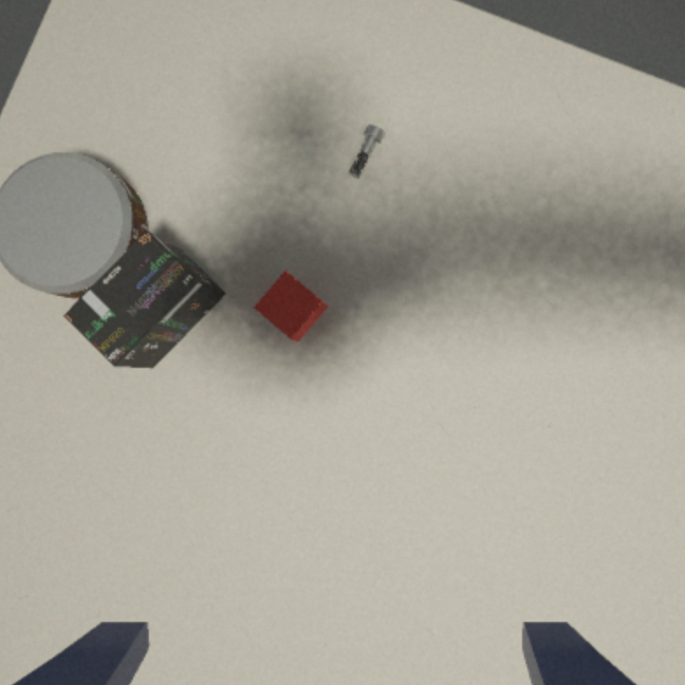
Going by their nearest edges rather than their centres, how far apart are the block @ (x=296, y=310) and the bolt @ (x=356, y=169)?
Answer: ~0.073 meters
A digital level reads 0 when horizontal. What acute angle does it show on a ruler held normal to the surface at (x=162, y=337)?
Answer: ~0°
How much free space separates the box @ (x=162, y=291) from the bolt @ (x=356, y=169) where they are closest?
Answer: ~0.107 meters
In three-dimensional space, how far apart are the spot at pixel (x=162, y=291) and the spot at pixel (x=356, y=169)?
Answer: ~0.141 meters
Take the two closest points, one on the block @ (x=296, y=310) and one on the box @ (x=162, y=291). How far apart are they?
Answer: ~0.026 meters
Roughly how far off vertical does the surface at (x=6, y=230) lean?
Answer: ~90°
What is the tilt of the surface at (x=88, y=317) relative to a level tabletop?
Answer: ~0°
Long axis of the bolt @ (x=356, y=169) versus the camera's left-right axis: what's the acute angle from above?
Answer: ~64°
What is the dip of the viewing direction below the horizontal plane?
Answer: ~84°
